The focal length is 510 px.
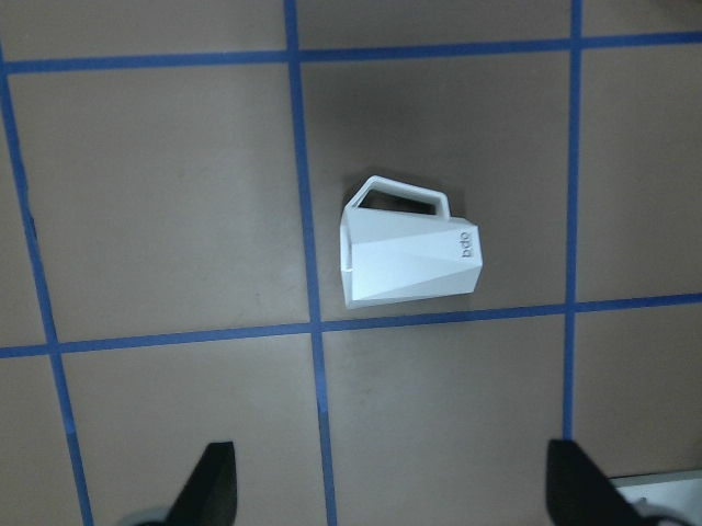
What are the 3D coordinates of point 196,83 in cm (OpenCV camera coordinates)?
(-13.1, -14.7, 41.8)

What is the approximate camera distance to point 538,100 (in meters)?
0.44

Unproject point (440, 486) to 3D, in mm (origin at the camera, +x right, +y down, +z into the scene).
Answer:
(86, 227, 514)

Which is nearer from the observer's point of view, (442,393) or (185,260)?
(185,260)

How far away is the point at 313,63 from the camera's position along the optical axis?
1.382ft

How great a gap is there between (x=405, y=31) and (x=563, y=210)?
21.2 cm

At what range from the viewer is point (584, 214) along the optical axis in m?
0.47

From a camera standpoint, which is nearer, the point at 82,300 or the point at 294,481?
the point at 82,300

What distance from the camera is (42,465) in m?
0.48

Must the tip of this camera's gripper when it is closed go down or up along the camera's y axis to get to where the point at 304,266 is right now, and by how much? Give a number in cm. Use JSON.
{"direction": "up", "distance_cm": 5.4}

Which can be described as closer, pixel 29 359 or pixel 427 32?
pixel 427 32

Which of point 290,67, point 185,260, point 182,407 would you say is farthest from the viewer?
point 182,407

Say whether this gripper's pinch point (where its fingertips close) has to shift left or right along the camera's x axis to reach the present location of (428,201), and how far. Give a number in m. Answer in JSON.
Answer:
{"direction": "right", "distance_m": 0.051}

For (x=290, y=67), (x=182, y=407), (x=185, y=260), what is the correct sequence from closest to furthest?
(x=290, y=67) < (x=185, y=260) < (x=182, y=407)

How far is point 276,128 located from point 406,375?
25.6cm

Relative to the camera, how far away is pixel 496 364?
0.49m

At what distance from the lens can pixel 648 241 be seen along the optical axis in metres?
0.47

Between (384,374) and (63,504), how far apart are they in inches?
13.25

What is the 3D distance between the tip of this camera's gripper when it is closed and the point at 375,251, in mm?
231

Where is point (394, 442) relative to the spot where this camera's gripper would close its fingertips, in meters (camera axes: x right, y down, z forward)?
(0.026, 0.119, 0.340)

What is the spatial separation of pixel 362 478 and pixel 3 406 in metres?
0.34

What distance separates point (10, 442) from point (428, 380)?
397mm

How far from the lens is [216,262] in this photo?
0.45 metres

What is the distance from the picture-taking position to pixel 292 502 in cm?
50.6

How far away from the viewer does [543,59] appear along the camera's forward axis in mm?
434

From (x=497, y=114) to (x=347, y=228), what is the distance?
0.562ft

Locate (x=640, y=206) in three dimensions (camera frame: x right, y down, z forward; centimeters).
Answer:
(26.3, -5.2, 46.8)
